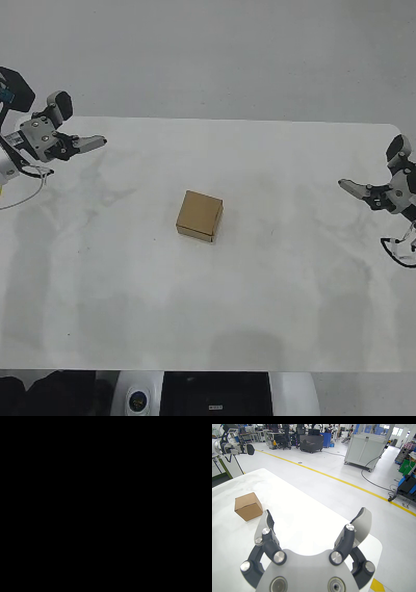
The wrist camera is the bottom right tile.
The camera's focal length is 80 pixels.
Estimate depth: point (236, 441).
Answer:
approx. 2764 mm
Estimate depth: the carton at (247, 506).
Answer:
approx. 297 mm
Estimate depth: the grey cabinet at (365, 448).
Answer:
approx. 2095 mm
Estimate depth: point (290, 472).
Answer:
approx. 1910 mm
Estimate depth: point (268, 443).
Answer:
approx. 2545 mm
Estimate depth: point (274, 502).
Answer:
approx. 423 mm
